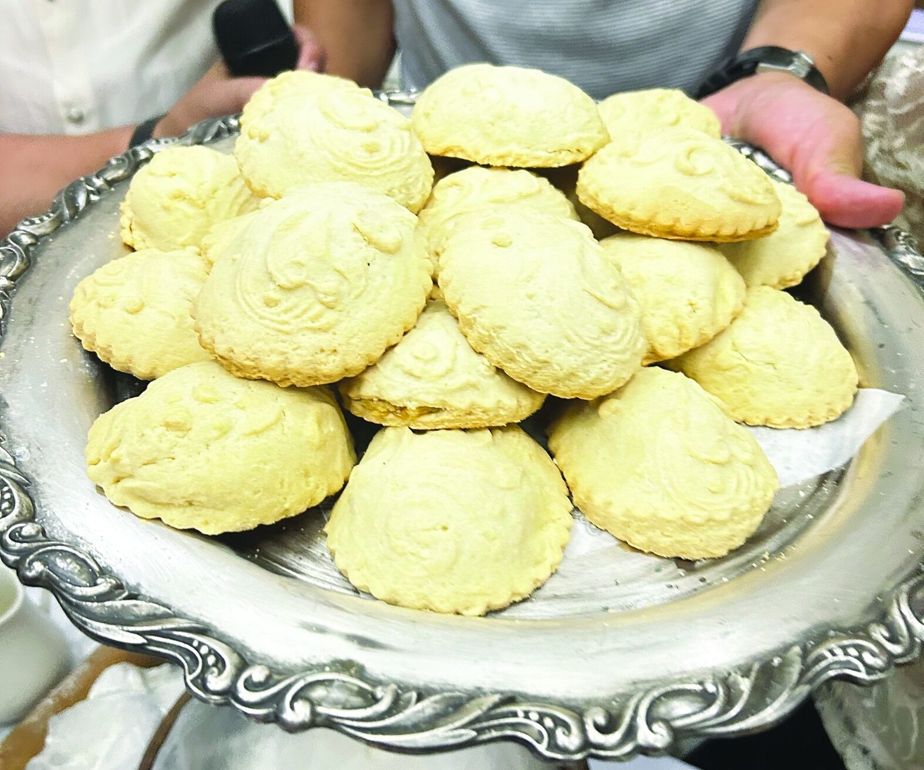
The stack of pastries located at (459, 331): how wide? Give it in m.
=> 0.219 meters
Next: overall length of the pale yellow pastry located at (219, 450). Give it in m.
=> 0.074 meters
Which of the stack of pastries located at (459, 331) and the black wristwatch located at (764, 65) is at the greater distance from the camera?
=> The black wristwatch
Based on this photo, what's the distance between the black wristwatch located at (764, 65) and the pale yellow pastry located at (219, 450)? Give it in m.
=> 0.319 meters
